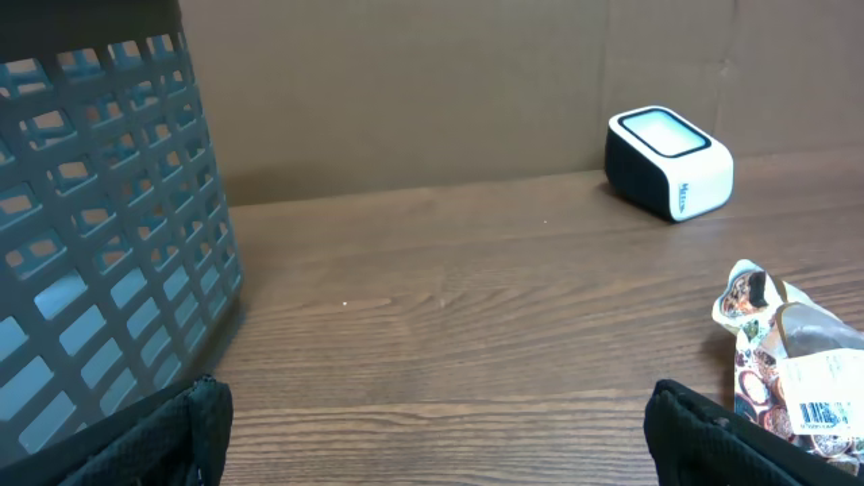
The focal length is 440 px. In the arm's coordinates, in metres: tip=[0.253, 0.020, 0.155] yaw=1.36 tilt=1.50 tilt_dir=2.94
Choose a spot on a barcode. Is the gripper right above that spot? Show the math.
Barcode: at (824, 413)
Spot straight below the gripper: below the image
Offset right in the image ≈ 0.189 m
Offset up in the image ≈ 0.087 m
Image right, in the arm's axes = (cos(yaw), sin(yaw)) = (cos(1.36), sin(1.36)) = (0.209, 0.978)
Image up, in the arm's axes = (-sin(yaw), cos(yaw)) = (-0.978, 0.209)
Move = offset right · image right + offset up · image up = 0.189 · (0.209, 0.978) + 0.087 · (-0.978, 0.209) = (-0.046, 0.203) m
Goal = tip + move = (0.253, 0.020) + (-0.046, 0.203) = (0.207, 0.223) m
Distance to move = √((-0.046)² + 0.203²) = 0.208 m
Lined up (within 0.02 m)? 0.208 ≥ 0.02, so no
